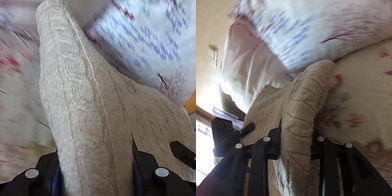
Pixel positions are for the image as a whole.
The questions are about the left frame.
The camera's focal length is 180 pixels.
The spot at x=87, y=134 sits eight centimetres from the camera.
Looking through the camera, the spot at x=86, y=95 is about nine centimetres away.
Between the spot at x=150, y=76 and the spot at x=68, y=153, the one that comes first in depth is the spot at x=68, y=153.
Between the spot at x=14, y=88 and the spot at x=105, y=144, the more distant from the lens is the spot at x=14, y=88.
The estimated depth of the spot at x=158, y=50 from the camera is thirty centimetres.
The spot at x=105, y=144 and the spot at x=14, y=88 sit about thirteen centimetres from each other.
